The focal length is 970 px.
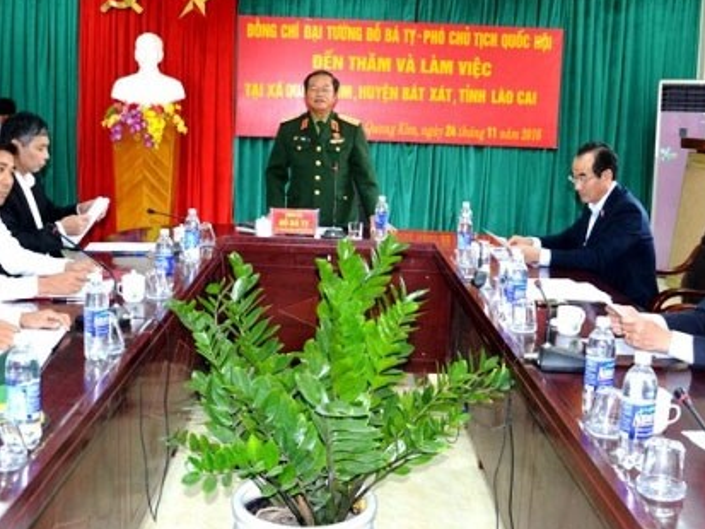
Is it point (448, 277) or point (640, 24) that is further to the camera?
point (640, 24)

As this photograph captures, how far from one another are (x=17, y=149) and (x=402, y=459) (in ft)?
7.98

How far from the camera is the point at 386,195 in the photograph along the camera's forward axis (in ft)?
21.5

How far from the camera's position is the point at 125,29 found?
636 cm

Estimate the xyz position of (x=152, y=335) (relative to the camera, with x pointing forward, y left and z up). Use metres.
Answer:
(2.47, 0.51, -0.18)

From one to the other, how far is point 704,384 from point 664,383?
0.09 m

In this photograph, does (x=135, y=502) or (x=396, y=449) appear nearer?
(x=396, y=449)

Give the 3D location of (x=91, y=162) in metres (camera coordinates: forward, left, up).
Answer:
(6.50, 1.76, 0.68)

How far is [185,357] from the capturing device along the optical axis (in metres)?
3.20

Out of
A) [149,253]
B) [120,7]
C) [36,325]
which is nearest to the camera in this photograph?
[36,325]

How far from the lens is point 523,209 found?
6.64 m

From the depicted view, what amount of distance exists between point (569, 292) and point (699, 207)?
2.98 metres

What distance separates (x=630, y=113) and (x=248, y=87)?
2554 millimetres

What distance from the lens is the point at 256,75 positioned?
6351 mm

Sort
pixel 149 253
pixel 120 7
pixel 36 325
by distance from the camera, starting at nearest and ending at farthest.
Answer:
1. pixel 36 325
2. pixel 149 253
3. pixel 120 7

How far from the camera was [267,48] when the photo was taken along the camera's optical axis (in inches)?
249

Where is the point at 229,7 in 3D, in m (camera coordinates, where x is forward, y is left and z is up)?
(6.31, 0.80, 1.67)

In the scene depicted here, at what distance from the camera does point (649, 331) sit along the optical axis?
229cm

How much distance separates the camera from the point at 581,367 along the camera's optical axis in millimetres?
2240

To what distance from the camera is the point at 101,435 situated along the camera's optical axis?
2.03 m

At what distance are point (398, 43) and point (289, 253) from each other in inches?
108

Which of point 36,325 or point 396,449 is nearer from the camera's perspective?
point 396,449

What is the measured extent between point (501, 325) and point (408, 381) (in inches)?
63.2
